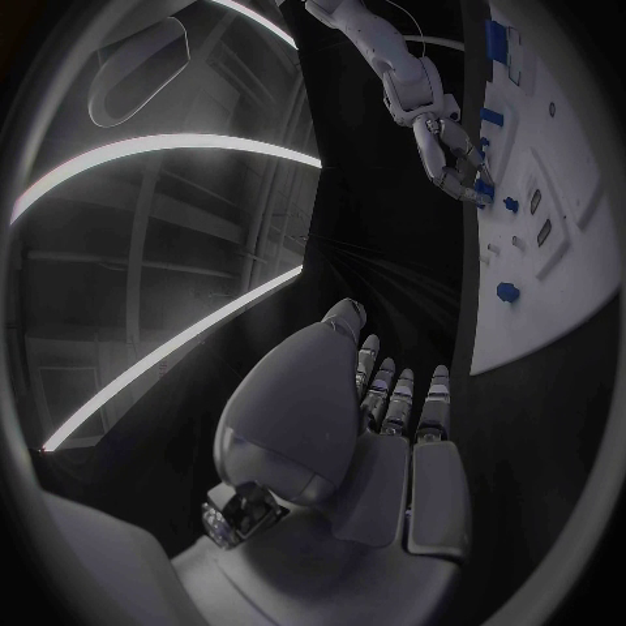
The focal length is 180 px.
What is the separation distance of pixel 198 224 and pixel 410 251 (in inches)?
88.29

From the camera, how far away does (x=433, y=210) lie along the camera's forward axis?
3.164 ft

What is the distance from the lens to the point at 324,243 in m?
1.460

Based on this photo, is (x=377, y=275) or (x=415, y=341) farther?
(x=377, y=275)

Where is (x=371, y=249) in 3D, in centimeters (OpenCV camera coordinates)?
(40.7, -38.5, 125.5)

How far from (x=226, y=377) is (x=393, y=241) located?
1.224 metres

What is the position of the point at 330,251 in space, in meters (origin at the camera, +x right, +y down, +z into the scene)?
(0.112, -0.408, 1.394)

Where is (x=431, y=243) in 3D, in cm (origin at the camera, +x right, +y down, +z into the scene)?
(77.0, -38.1, 100.8)

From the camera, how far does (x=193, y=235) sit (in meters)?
1.830

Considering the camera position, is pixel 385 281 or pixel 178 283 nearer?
pixel 385 281

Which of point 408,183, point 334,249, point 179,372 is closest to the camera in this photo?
point 179,372

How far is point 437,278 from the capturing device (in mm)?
983

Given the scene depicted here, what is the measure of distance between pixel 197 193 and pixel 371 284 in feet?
7.287

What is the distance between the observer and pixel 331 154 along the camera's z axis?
52.84 inches

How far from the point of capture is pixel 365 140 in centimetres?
108.4

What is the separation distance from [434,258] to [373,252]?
0.446m

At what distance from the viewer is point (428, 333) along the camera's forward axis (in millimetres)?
815

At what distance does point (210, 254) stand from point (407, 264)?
7.797 feet

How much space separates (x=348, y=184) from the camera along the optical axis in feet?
4.380

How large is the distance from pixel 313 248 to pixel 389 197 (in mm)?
704

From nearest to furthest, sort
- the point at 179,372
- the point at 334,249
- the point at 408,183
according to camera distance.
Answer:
the point at 179,372 < the point at 408,183 < the point at 334,249

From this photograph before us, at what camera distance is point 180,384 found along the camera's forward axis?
0.643 meters

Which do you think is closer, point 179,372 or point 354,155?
point 179,372
